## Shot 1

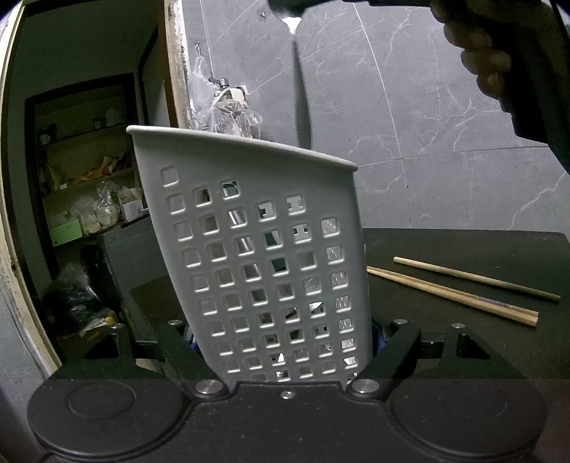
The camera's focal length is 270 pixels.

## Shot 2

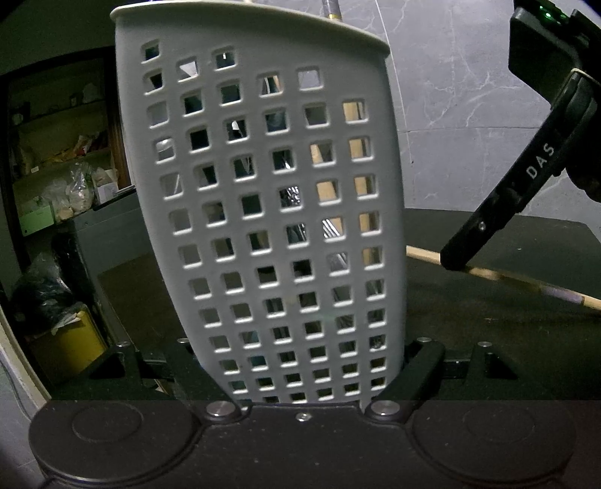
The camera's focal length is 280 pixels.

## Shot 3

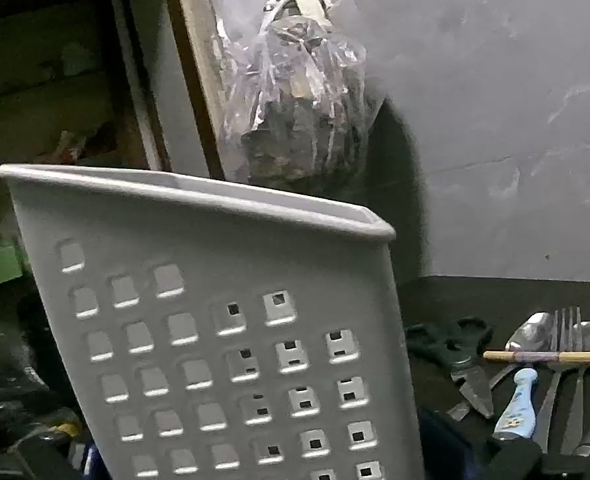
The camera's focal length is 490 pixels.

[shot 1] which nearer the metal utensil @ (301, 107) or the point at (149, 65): the metal utensil @ (301, 107)
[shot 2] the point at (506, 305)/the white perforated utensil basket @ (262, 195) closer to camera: the white perforated utensil basket @ (262, 195)
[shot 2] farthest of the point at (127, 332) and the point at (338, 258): the point at (127, 332)
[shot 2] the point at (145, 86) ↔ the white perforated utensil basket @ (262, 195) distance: 4.7 cm
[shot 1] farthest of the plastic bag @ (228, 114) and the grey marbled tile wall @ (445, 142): the plastic bag
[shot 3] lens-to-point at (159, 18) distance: 154.7 cm
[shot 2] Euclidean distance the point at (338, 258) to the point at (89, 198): 217.5 cm
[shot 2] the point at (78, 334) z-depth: 119.1 cm
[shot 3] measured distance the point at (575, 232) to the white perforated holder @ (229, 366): 50.8 cm
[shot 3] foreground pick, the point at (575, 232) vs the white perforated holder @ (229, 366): the white perforated holder @ (229, 366)
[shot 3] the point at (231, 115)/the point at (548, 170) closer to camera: the point at (548, 170)
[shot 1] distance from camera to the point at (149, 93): 148.7 cm
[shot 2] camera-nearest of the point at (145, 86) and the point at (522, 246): the point at (145, 86)
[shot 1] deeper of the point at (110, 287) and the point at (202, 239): the point at (110, 287)
